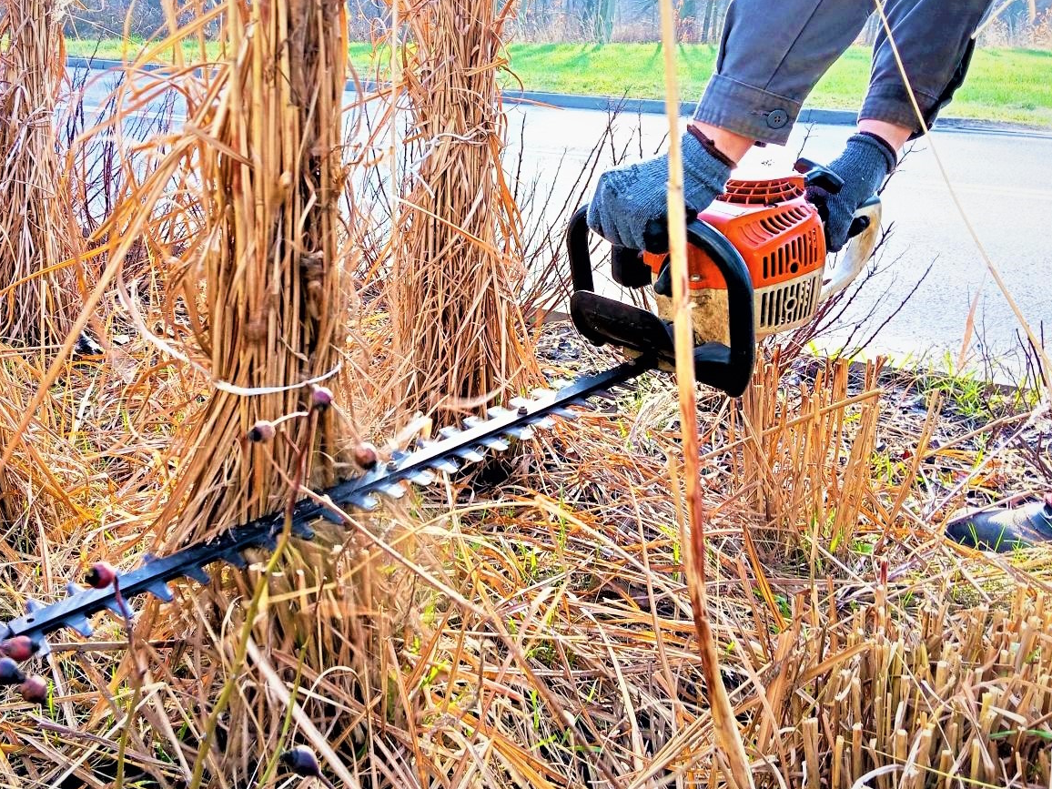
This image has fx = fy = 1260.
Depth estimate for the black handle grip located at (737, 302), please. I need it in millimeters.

1225 mm

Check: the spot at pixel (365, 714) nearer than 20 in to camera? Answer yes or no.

no

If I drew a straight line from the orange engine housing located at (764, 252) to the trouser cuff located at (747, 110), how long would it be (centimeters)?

16.4 cm

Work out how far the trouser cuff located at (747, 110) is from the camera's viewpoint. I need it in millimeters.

1177 mm

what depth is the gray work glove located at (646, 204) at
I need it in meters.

1.189 m

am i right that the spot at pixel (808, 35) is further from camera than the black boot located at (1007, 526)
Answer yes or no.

no

